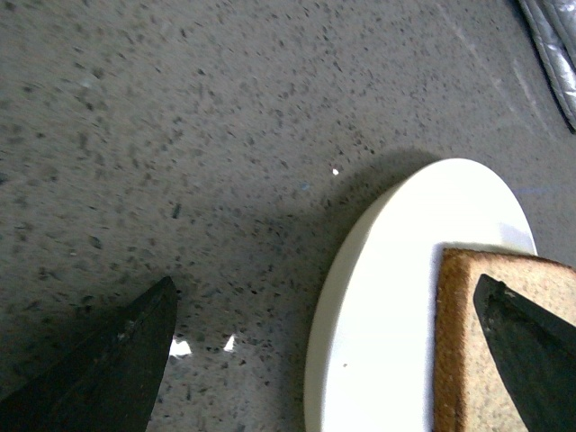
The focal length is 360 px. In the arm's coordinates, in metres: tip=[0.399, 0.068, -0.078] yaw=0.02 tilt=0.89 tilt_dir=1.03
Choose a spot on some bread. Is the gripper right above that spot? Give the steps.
Bread: at (472, 400)
Spot straight below the gripper: (277, 286)
Error right in the image ≈ 0.101 m
Error up in the image ≈ -0.049 m
Image right, in the arm's axes = (cos(yaw), sin(yaw)) = (cos(0.02), sin(0.02)) = (1.000, 0.020)
Image up, in the arm's axes = (-sin(yaw), cos(yaw)) = (-0.020, 1.000)
Move = error right × image right + error up × image up = 0.101 × (1.000, 0.020) + (-0.049) × (-0.020, 1.000) = (0.102, -0.047) m
Goal = tip + move = (0.399, 0.068) + (0.102, -0.047) = (0.501, 0.021) m
Distance to move = √(0.102² + (-0.047)²) = 0.112 m
Lined up (within 0.02 m)? 0.112 ≥ 0.02, so no
